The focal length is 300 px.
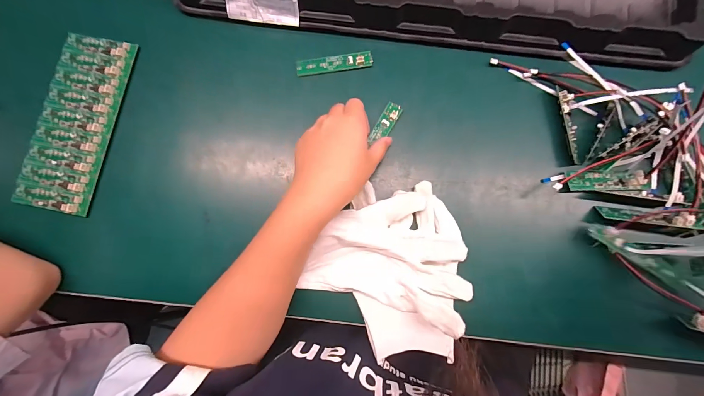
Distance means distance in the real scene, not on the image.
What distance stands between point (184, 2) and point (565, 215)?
0.469m

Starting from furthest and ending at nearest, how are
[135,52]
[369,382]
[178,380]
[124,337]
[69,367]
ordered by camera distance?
[124,337]
[69,367]
[135,52]
[369,382]
[178,380]

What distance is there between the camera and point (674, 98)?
0.277 m

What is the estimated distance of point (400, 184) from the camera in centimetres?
31.8

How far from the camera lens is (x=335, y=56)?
33.2 centimetres

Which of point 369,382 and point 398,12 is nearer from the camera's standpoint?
point 369,382

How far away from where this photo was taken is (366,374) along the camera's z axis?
0.264 m

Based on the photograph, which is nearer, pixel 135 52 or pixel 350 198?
pixel 350 198

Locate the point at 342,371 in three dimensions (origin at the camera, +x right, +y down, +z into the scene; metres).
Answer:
(-0.008, 0.144, 0.250)

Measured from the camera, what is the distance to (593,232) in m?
0.290

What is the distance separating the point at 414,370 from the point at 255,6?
15.94 inches

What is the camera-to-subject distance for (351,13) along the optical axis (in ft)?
1.050

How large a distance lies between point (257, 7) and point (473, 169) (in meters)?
0.288

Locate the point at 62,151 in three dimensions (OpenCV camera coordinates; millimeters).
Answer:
(-309, -50, 321)

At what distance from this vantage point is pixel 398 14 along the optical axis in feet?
1.047

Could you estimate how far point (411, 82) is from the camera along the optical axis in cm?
33.1

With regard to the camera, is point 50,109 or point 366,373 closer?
point 366,373

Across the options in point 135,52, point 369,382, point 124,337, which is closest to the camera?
point 369,382

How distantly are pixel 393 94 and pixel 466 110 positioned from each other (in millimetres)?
81

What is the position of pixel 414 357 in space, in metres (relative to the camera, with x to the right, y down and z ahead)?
(0.060, 0.155, 0.292)

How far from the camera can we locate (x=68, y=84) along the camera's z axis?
331mm

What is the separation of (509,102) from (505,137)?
0.132 ft

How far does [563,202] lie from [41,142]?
0.556 metres
